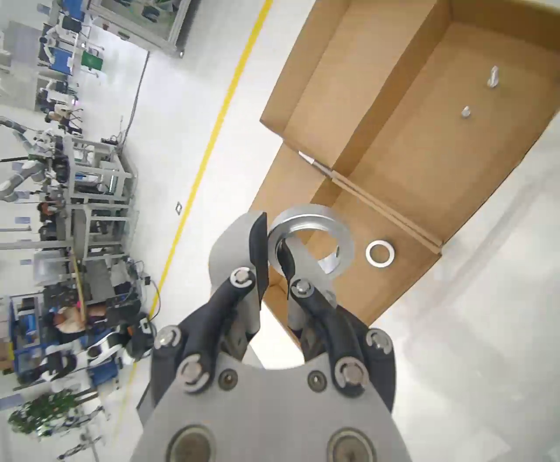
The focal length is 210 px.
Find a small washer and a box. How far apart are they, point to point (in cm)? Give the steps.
Small washer: at (386, 244), depth ≈ 37.1 cm
Box: at (376, 84), depth ≈ 33.4 cm
Gap in the image plane ≈ 27.0 cm
Depth gap = 37.1 - 33.4 = 3.7 cm
Straight-line distance = √(gap in the image plane² + depth gap²) = √(27.0² + 3.7²) = 27.3 cm
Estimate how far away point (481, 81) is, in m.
0.284
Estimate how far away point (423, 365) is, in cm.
34.7
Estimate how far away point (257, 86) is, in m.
1.499
